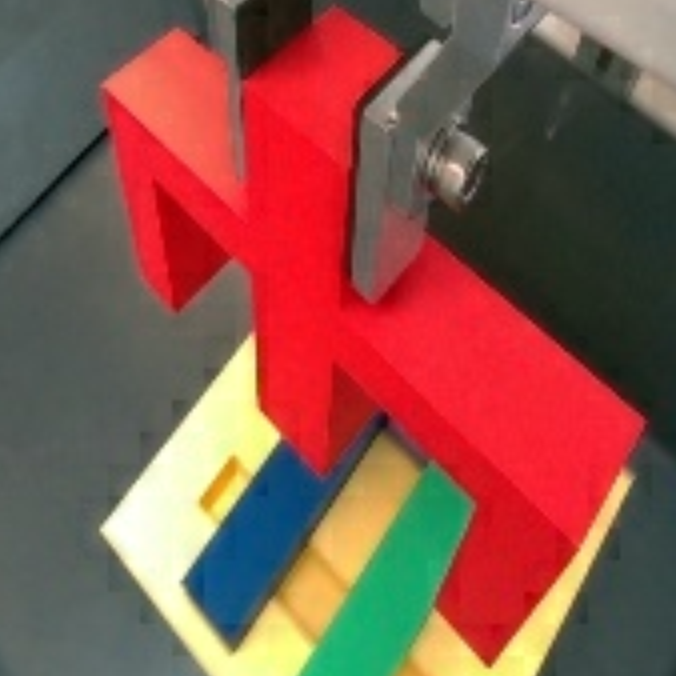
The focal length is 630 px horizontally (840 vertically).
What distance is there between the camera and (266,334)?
0.182 meters

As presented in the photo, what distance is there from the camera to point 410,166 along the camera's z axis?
11.6 centimetres

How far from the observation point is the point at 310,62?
0.138m

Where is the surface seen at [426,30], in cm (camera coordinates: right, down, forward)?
(6.0, -15.9, 43.2)

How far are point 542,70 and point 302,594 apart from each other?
0.924 ft

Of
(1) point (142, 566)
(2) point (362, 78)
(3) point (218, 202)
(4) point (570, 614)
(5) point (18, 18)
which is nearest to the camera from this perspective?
(2) point (362, 78)

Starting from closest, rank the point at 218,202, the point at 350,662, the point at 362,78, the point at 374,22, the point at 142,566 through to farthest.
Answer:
the point at 362,78 → the point at 218,202 → the point at 350,662 → the point at 142,566 → the point at 374,22

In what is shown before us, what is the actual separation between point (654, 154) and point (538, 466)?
0.285 m

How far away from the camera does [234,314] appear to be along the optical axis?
485 millimetres

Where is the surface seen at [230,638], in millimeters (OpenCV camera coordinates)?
(-58, 120, 328)

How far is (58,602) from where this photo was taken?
0.403 metres

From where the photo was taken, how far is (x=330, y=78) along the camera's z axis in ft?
0.445

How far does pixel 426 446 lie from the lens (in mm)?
150

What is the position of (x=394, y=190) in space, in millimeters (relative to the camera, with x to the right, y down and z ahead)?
(10, -21, 120)

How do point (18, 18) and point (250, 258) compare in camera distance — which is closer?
point (250, 258)

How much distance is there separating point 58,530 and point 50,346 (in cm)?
11.2

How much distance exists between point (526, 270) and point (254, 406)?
0.218m

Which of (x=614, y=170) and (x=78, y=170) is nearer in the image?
(x=614, y=170)

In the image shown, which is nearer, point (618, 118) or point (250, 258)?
point (250, 258)

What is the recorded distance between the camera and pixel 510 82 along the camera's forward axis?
0.409m

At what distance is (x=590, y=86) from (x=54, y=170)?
41.6cm

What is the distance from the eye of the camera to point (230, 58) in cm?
13.4

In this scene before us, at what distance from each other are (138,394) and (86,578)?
105 mm
